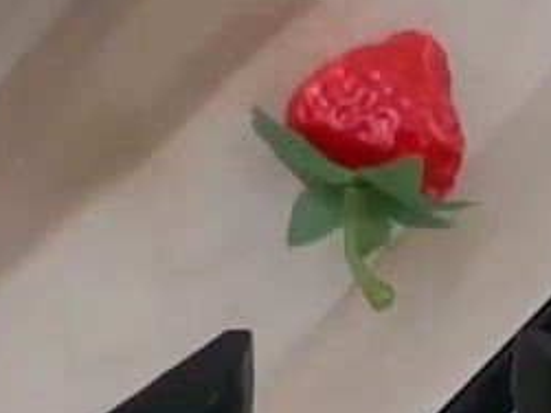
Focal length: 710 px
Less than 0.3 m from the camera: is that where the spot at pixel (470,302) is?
yes
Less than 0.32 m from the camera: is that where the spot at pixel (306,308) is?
yes
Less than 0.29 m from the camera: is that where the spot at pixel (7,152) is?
yes
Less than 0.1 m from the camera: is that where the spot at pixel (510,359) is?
no
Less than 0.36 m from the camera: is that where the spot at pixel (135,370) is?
yes
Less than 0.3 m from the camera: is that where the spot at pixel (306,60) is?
yes
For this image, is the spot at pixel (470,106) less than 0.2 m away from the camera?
yes
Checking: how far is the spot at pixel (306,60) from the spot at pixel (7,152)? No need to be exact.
approx. 0.06 m
